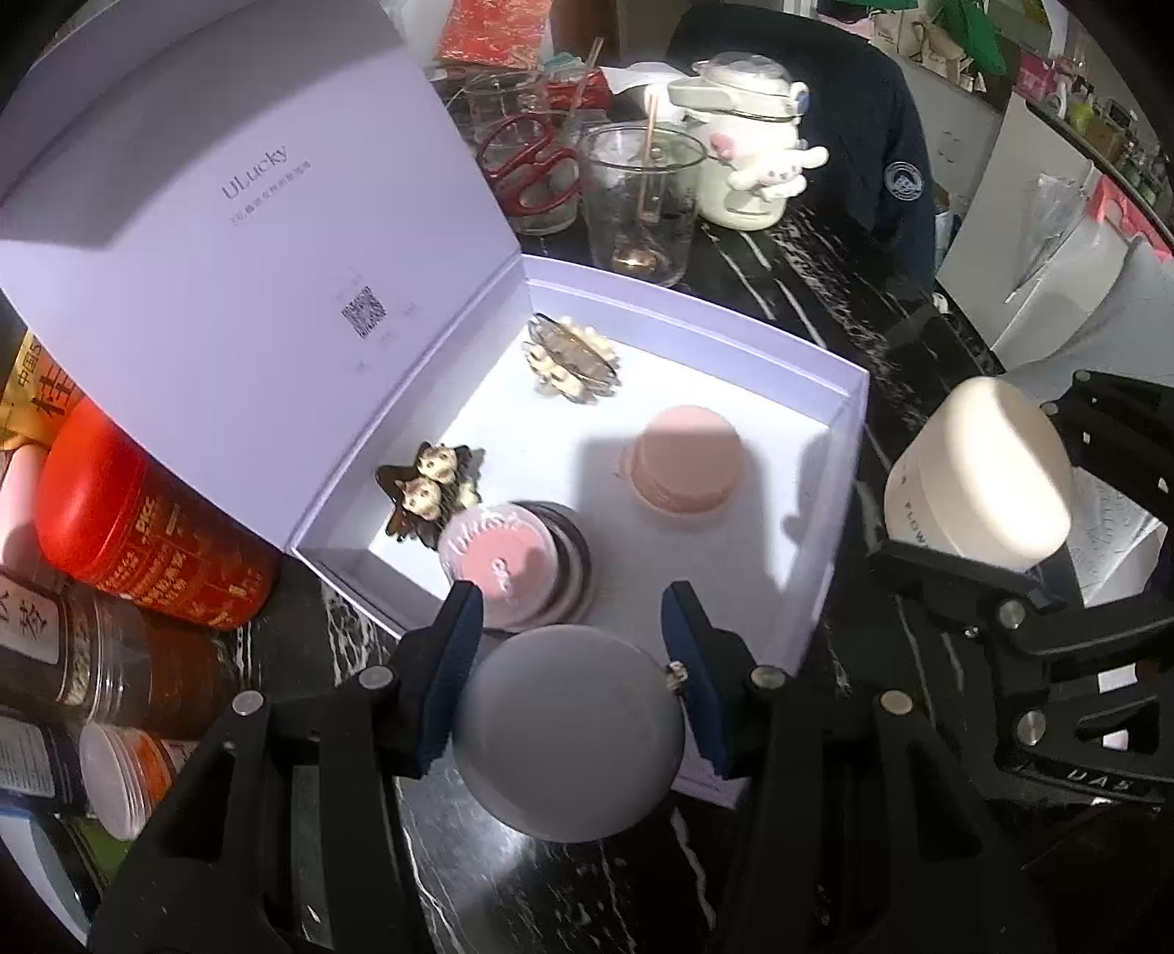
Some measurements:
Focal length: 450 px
Input: Is the white plush-decorated jar at [749, 155] nearer the camera than the pink round case, or is it the reverse? Reply in plain English.
Output: Pretty sure it's the pink round case.
Input: Please estimate how far the grey round jar at [569, 734] lies from the dark bear hair clip at [434, 489]. Reply in plain English.
Output: I get 15.8 centimeters.
Input: When you look at this picture and think about how far things are from the camera, which would you say is nearer, the spoon or the open lilac box? Reply in plain English.
Output: Looks like the open lilac box.
Input: Need depth of the pink-topped jar at [514, 566] from the camera. Reply in plain English.
Output: Its depth is about 19.0 centimeters.
